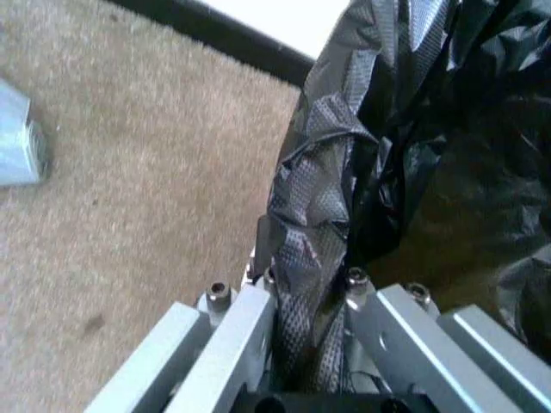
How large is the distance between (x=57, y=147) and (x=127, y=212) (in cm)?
9.4

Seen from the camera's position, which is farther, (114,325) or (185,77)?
(185,77)

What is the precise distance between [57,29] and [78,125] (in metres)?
0.10

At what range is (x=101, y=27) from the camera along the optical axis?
0.36 m

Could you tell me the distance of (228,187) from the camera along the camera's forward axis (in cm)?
38.7

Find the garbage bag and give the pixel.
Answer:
(344, 171)

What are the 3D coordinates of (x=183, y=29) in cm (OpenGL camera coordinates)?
(-13.0, 19.5, -39.9)

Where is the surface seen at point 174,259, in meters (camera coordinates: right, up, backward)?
(-0.121, -0.046, -0.339)

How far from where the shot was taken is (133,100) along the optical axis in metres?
0.36

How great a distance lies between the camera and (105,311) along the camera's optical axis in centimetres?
29.8

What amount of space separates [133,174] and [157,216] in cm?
4.9

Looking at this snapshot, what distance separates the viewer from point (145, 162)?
0.35 meters

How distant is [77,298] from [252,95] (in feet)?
1.00

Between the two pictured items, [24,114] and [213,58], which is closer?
[24,114]

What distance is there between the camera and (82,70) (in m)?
0.34

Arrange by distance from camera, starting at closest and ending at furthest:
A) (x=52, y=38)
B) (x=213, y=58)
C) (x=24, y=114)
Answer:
1. (x=24, y=114)
2. (x=52, y=38)
3. (x=213, y=58)

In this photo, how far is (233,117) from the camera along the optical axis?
1.361 feet

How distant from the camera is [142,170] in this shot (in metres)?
0.34
